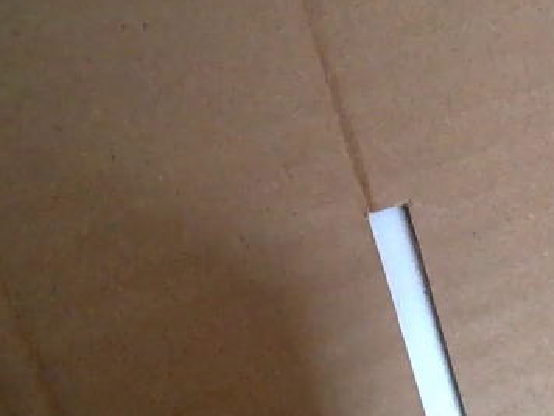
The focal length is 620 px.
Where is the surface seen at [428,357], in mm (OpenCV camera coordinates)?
(25, 24, 98)

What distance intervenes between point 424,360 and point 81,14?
0.236ft

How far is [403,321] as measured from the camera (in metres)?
0.10

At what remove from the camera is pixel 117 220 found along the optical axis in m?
0.09

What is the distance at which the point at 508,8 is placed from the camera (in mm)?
101

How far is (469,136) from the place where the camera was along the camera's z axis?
0.325 feet

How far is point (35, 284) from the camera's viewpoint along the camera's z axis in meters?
0.09

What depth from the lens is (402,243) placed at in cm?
9.7

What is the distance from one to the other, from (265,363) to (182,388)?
13mm

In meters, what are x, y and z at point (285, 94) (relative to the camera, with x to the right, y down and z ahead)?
(0.001, -0.017, 0.093)

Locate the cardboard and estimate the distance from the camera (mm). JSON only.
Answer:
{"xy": [137, 195], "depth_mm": 88}

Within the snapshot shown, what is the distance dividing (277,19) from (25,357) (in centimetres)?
5.9

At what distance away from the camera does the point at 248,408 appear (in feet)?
0.30

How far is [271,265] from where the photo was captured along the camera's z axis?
92mm
